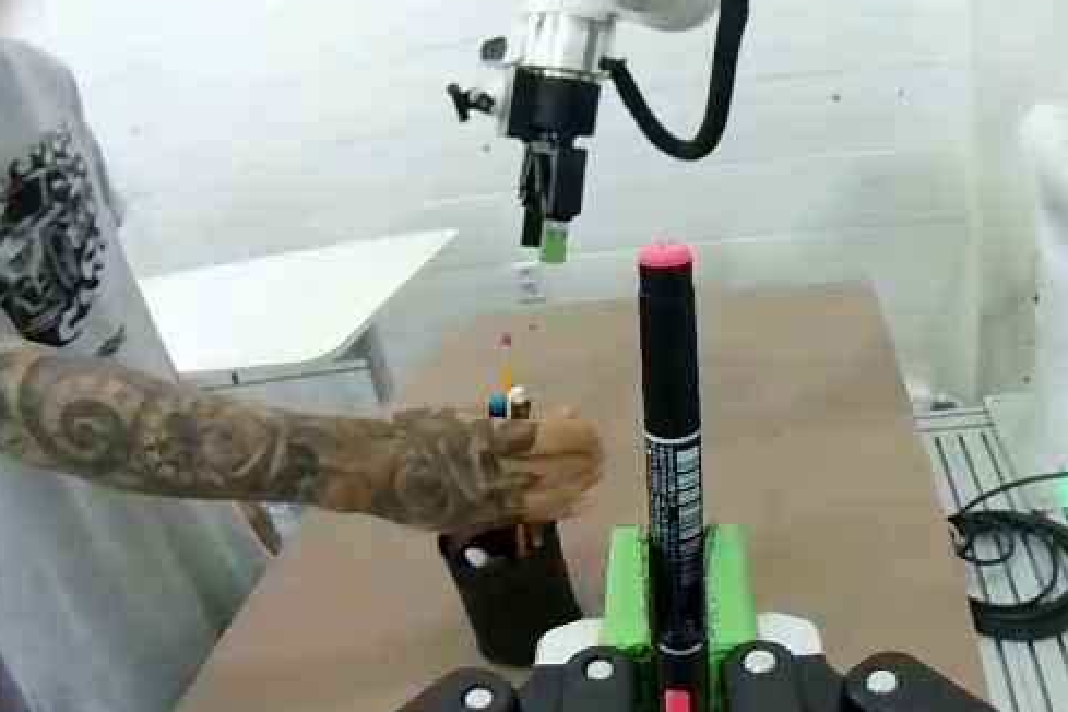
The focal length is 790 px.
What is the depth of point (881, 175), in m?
1.823
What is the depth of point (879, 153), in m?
1.800
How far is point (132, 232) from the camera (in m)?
2.189
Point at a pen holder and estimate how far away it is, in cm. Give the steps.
Location: (516, 599)
Endpoints: (465, 607), (568, 577)
Size in the image = sqrt((568 - 465)^2 + (607 - 577)^2) = 107 px
Real size: about 7.2 cm
Distance = focal length * real size / size in the image = 790 * 7.2 / 107 = 53.2 cm
